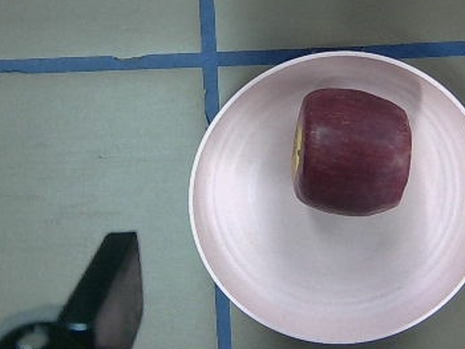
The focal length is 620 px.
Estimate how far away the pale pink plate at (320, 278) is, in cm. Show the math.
Physical size ≈ 19.7 cm
Opposite edges: (342, 52), (342, 343)
Size in pixels = 343 − 52 = 291 px
Distance from the camera = focal length × physical size ÷ size in pixels = 620 × 19.7 ÷ 291 = 42.0 cm
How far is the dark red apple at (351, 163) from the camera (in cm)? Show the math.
Physical size ≈ 7.2 cm
Opposite edges: (347, 214), (357, 90)
Size in pixels = √((357 − 347)² + (214 − 90)²) = 124 px
Distance from the camera = focal length × physical size ÷ size in pixels = 620 × 7.2 ÷ 124 = 36.0 cm
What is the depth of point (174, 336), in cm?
45.0
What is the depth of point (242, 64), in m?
0.413
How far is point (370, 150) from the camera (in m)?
0.342
